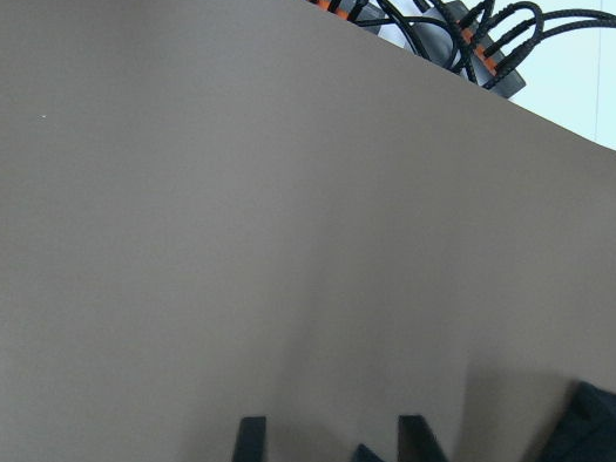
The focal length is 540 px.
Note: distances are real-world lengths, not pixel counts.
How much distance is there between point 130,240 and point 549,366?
0.793 ft

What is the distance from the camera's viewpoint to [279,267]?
27.9cm

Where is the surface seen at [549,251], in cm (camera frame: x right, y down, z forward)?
(15.1, 1.3, 34.1)

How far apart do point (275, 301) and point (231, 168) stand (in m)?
0.074

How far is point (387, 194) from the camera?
0.315 m

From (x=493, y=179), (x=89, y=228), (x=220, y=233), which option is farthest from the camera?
(x=493, y=179)

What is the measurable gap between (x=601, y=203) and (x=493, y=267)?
10.6cm

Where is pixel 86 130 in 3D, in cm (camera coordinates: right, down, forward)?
(-10.9, -4.9, 26.5)

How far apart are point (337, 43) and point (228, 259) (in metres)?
0.155

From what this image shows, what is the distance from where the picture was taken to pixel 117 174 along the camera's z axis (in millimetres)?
264

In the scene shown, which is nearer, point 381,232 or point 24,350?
point 24,350

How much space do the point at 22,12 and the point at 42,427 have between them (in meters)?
0.201

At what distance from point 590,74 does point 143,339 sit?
0.495m

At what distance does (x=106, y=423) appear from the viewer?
22.9 centimetres

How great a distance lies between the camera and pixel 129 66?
0.283 meters

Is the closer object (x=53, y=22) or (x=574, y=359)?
(x=53, y=22)

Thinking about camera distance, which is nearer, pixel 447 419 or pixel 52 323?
pixel 52 323

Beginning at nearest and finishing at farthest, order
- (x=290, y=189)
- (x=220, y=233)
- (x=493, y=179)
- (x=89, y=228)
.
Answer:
(x=89, y=228)
(x=220, y=233)
(x=290, y=189)
(x=493, y=179)

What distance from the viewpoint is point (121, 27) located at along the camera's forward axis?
0.288 m

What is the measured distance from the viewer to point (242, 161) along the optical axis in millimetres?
289

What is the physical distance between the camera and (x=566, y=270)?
340mm

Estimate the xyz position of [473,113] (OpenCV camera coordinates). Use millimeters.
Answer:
(107, -76, 357)

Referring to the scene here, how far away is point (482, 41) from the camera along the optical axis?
17.66 inches
